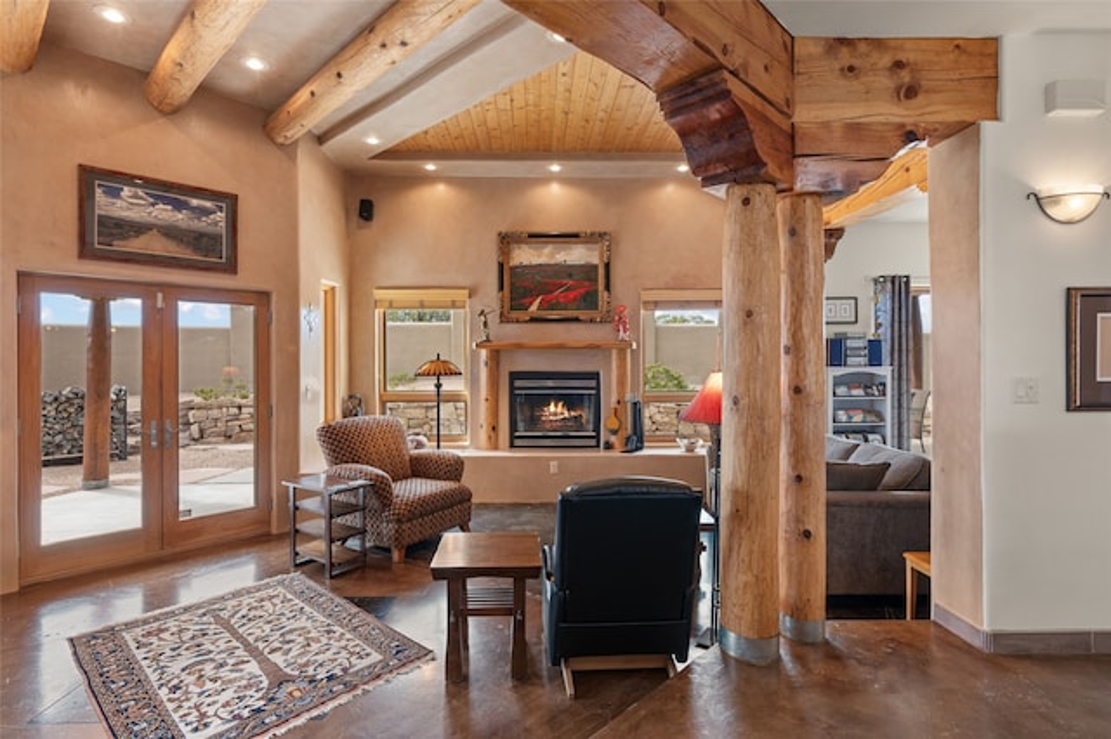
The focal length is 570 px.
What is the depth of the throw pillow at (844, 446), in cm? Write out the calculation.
Endpoints: (825, 443), (862, 443)
Physical span ≈ 31.4 cm
Span in the image = 862 − 825 = 37 px
Depth = focal length × physical span / span in the image = 570 × 31.4 / 37 = 483.7 cm
